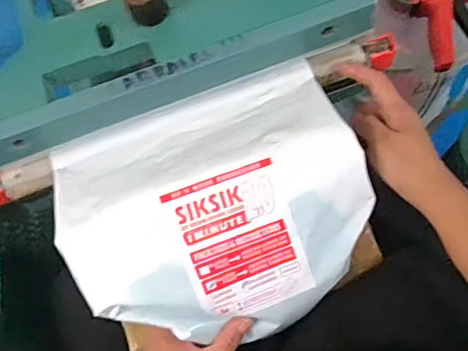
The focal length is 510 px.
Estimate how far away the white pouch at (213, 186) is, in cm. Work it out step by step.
Edges: (67, 269), (365, 158)
Actual size: about 27.4 cm
Apparent size = sqrt((365 - 67)^2 + (269 - 158)^2) = 318 px
Distance = focal length * actual size / apparent size = 510 * 27.4 / 318 = 43.9 cm
